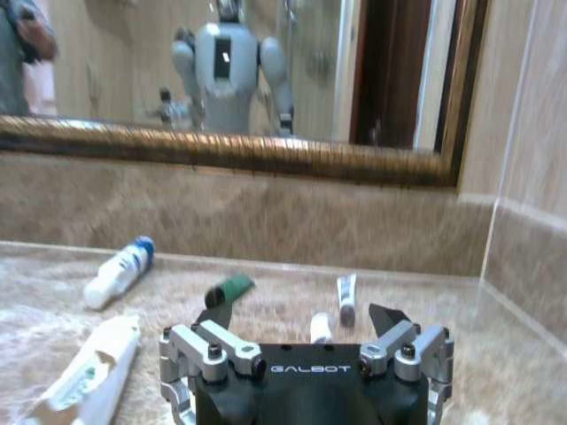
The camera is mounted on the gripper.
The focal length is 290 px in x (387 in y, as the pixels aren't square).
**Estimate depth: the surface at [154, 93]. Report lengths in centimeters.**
269.0 cm.

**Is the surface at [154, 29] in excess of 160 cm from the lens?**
Yes.

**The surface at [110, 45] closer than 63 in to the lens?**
No.

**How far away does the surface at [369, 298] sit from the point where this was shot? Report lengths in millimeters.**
480 mm.

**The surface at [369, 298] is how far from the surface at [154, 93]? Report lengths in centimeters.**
278.0 cm.

